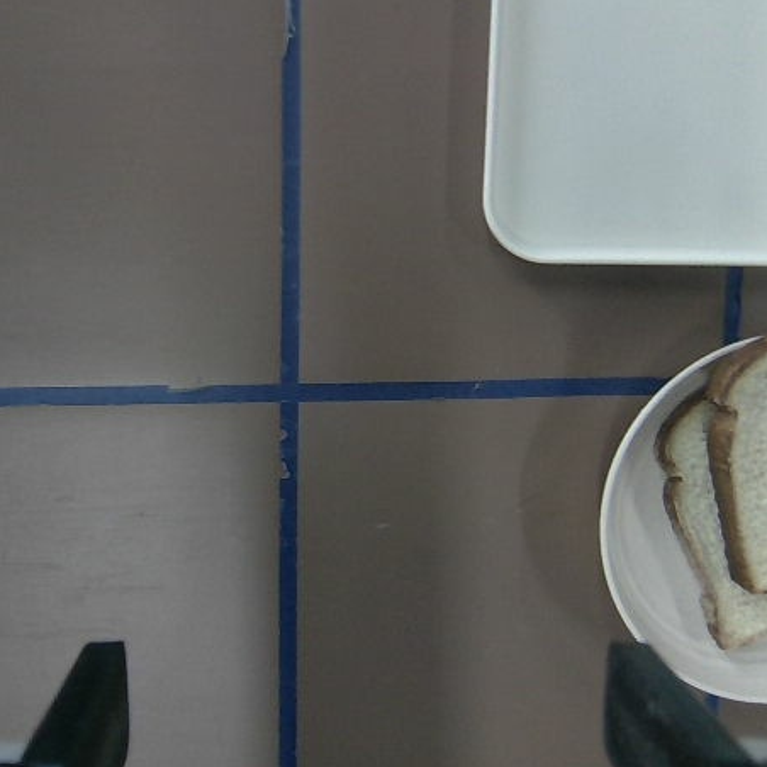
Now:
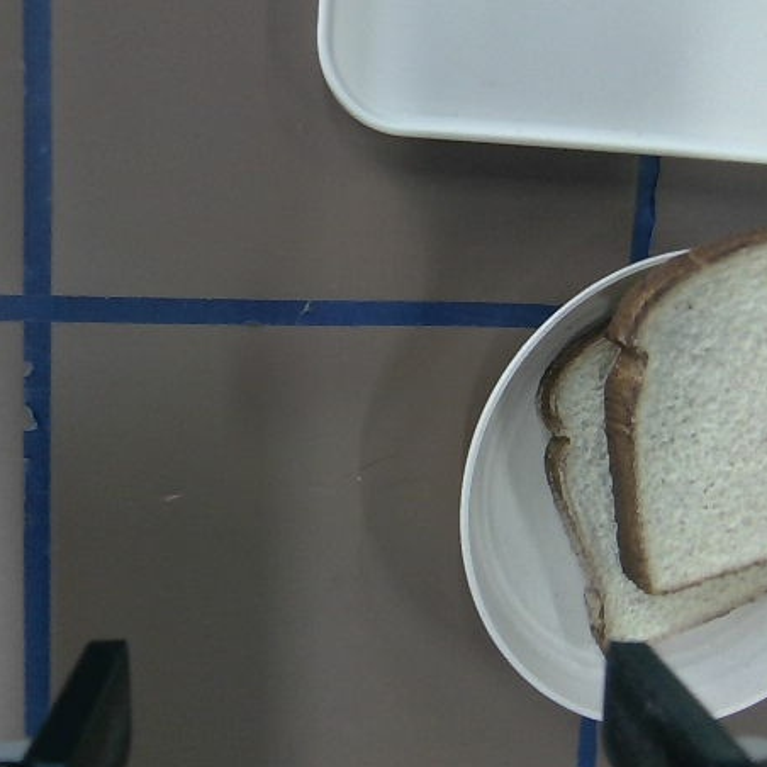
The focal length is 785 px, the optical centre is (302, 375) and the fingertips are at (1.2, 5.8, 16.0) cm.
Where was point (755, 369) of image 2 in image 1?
out of view
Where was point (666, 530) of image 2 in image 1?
[762, 543]
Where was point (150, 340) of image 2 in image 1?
[364, 411]
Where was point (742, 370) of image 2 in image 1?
out of view
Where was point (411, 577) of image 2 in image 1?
[562, 585]
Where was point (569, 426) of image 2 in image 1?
[681, 469]
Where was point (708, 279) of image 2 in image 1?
out of view
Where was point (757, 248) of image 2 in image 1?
out of view
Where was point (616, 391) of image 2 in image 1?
[715, 438]
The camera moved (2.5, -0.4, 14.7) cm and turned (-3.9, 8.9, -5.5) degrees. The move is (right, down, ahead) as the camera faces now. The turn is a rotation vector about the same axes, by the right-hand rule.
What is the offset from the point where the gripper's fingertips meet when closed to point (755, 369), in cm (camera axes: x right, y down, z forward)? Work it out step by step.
Same point in image 1: out of view, so can't triangulate
Estimated depth ≈ 26.6 cm
Right of the camera = (x − centre x) × depth ÷ focal length = (755 − 302) × 26.6 ÷ 785 = 15.4 cm
Down from the camera = (y − centre y) × depth ÷ focal length = (369 − 375) × 26.6 ÷ 785 = -0.2 cm
From the fingertips = (right, down, depth) − fingertips = (15.4, -0.2, 26.6) − (1.2, 5.8, 16.0) = (14.2, -6.0, 10.6) cm
Between the fingers? no
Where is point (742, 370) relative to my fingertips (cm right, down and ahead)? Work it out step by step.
Same point in image 1: out of view, so can't triangulate
Estimated depth ≈ 26.5 cm
Right of the camera = (x − centre x) × depth ÷ focal length = (742 − 302) × 26.5 ÷ 785 = 14.9 cm
Down from the camera = (y − centre y) × depth ÷ focal length = (370 − 375) × 26.5 ÷ 785 = -0.2 cm
From the fingertips = (right, down, depth) − fingertips = (14.9, -0.2, 26.5) − (1.2, 5.8, 16.0) = (13.7, -6.0, 10.5) cm
Between the fingers? no
